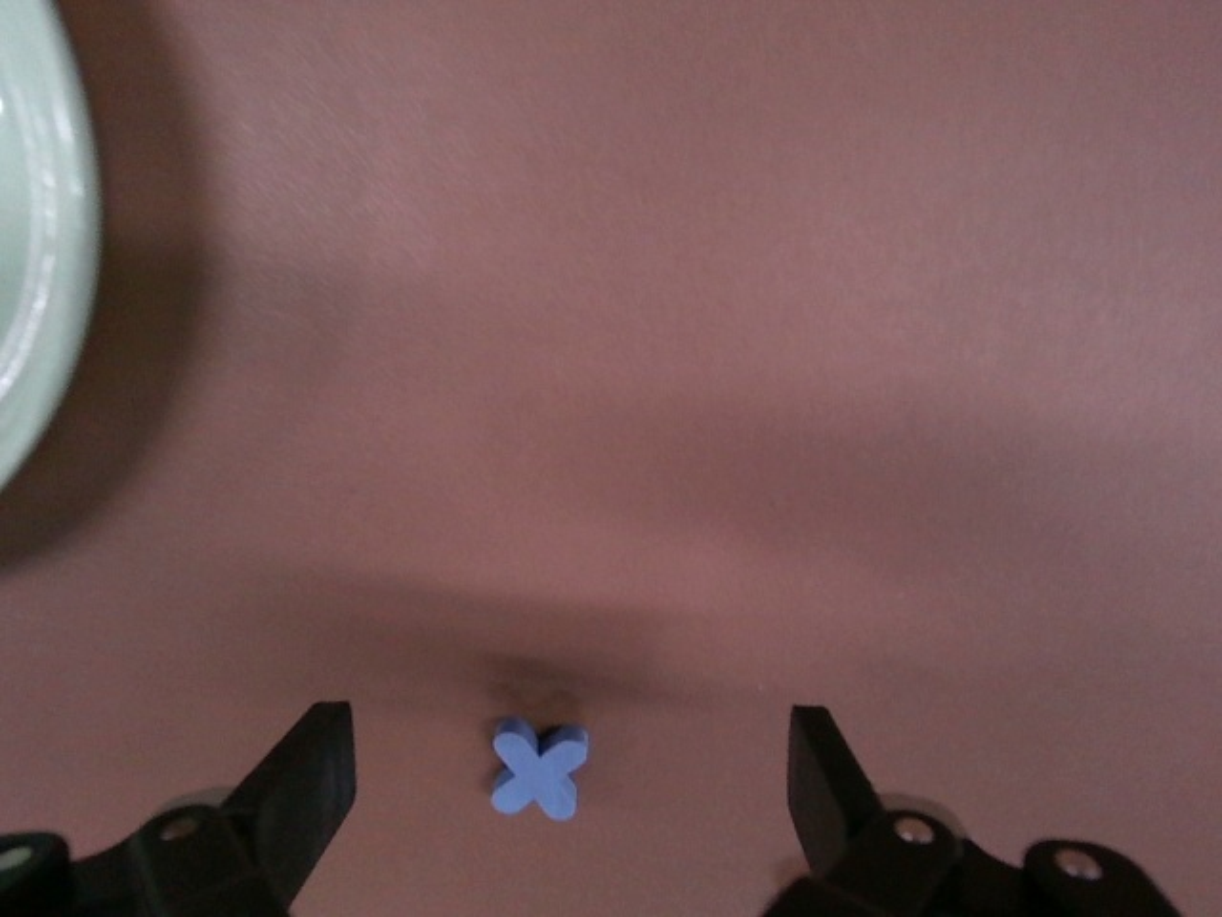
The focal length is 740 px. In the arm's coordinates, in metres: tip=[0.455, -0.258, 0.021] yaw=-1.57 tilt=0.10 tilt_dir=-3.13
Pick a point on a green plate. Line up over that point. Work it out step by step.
Green plate: pixel (48, 172)
Where the gripper would land: (577, 683)
Offset right in the picture: about -0.099 m
Offset up in the picture: about 0.123 m
Picture right, in the arm's axes = (cos(yaw), sin(yaw)) = (cos(-1.57), sin(-1.57)) = (0.001, -1.000)
Picture up, in the arm's axes = (-sin(yaw), cos(yaw)) = (1.000, 0.001)
Move = offset right * picture right + offset up * picture up = -0.099 * (0.001, -1.000) + 0.123 * (1.000, 0.001) = (0.123, 0.099) m
Target = tip + move = (0.455, -0.258) + (0.123, 0.099) = (0.578, -0.159) m
Distance to move = sqrt(0.123^2 + 0.099^2) = 0.158 m
Lined up before moving (within 0.02 m)? 0.158 >= 0.02, so no
